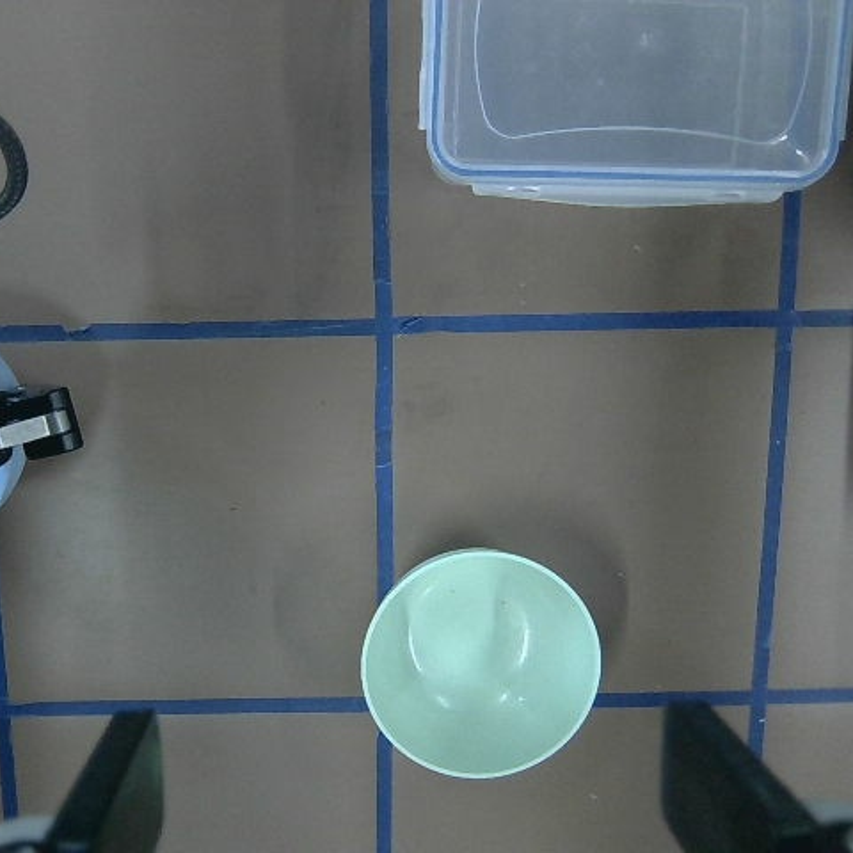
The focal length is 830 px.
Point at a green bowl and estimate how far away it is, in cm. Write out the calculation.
Location: (480, 656)
Edge pixels: (361, 663), (599, 663)
Apparent size = 599 − 361 = 238 px
True size ≈ 13.4 cm
Distance from the camera = focal length × true size / apparent size = 830 × 13.4 / 238 = 46.7 cm
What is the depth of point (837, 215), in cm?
47.8
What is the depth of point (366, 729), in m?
0.529
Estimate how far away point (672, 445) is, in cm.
50.0
